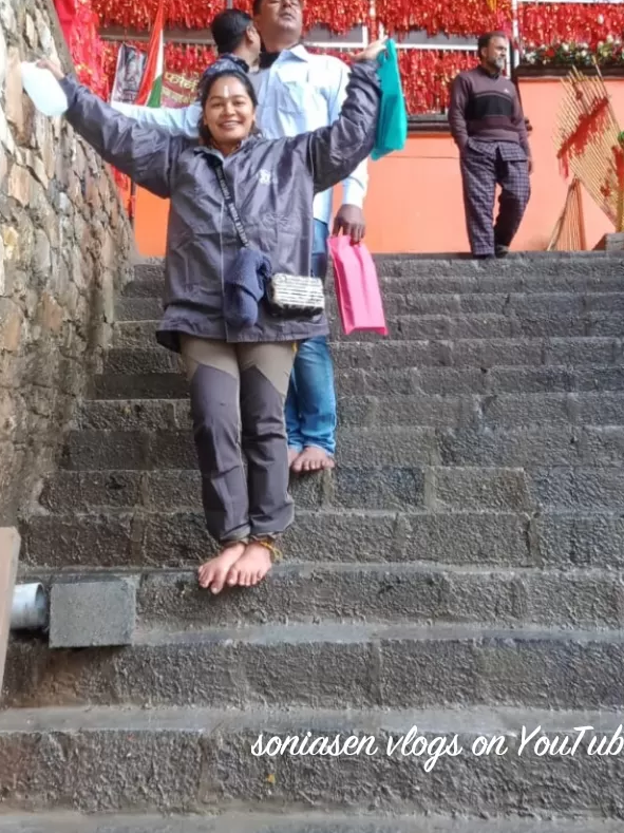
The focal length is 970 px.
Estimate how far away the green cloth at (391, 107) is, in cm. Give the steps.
Opposite edges: (391, 39), (383, 157)
Physical span ≈ 35.8 cm
Span in the image = √((391 - 383)² + (157 - 39)²) = 118 px
Distance from the camera = focal length × physical span / span in the image = 970 × 35.8 / 118 = 294.3 cm
